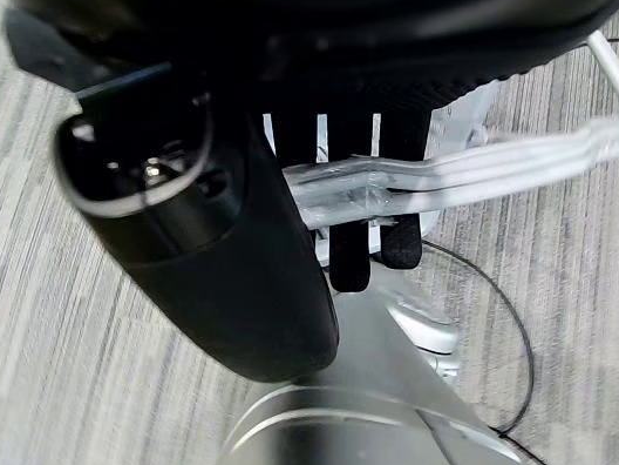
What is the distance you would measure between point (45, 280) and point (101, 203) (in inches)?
36.44

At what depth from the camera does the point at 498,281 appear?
58.7cm

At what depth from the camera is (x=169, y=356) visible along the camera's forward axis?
693mm

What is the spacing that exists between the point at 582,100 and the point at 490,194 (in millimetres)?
720

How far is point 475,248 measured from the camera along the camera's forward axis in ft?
1.980

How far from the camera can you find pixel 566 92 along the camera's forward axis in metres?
0.618

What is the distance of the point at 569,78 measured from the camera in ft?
2.039

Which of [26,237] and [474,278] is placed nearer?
[474,278]

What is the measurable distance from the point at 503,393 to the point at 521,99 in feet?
1.702

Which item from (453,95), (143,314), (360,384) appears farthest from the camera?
(143,314)

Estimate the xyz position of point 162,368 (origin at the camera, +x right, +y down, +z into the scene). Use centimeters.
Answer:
(-28.0, 25.8, 69.2)

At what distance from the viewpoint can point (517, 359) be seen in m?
0.561

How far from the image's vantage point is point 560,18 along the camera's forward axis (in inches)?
2.18

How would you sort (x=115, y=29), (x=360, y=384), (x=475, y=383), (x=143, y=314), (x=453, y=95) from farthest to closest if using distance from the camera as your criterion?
(x=143, y=314) → (x=475, y=383) → (x=360, y=384) → (x=453, y=95) → (x=115, y=29)

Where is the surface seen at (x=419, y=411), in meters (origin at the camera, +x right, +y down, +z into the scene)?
(0.051, 0.084, 0.164)

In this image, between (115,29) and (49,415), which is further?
(49,415)

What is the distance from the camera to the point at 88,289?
30.05 inches

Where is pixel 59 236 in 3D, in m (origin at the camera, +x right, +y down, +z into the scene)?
(-0.551, 0.009, 0.806)

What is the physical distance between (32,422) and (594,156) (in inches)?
38.83

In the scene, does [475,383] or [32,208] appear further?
[32,208]

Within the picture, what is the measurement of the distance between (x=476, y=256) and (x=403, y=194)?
56.1cm

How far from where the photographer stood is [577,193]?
1.918 feet

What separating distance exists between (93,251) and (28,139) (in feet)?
1.181
